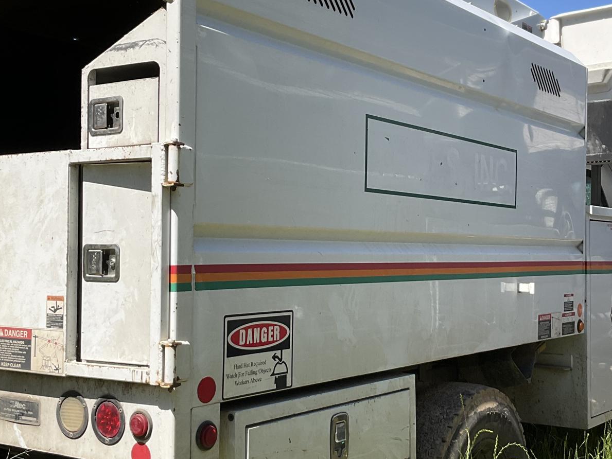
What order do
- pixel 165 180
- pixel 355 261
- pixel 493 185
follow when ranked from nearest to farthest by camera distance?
pixel 165 180 < pixel 355 261 < pixel 493 185

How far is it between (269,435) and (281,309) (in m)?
0.41

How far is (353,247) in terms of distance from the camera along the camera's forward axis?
10.4ft

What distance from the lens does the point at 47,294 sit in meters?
2.64

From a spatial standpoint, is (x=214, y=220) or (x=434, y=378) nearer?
(x=214, y=220)

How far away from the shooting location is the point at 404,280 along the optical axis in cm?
340

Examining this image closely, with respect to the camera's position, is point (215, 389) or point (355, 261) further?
point (355, 261)

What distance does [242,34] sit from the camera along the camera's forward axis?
2.71 m

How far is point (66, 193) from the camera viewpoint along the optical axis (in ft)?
8.53

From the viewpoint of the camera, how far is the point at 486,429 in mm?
3846

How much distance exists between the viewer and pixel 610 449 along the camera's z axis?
14.9ft

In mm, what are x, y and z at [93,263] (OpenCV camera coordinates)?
(-645, 103, 2562)

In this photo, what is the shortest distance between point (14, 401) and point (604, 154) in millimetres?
4081

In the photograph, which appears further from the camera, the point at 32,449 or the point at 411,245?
the point at 411,245

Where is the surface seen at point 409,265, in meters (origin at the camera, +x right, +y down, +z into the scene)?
(0.42, 0.15, 3.43)

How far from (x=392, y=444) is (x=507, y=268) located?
1.22m

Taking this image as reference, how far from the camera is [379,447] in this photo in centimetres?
320

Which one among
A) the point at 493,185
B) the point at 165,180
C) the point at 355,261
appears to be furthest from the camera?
the point at 493,185

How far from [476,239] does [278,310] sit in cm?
143

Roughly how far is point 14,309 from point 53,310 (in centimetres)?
18

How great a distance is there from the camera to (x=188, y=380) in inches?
96.4

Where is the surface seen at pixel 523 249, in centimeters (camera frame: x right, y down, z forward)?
(112, 10, 428)

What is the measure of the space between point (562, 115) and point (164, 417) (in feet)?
10.4
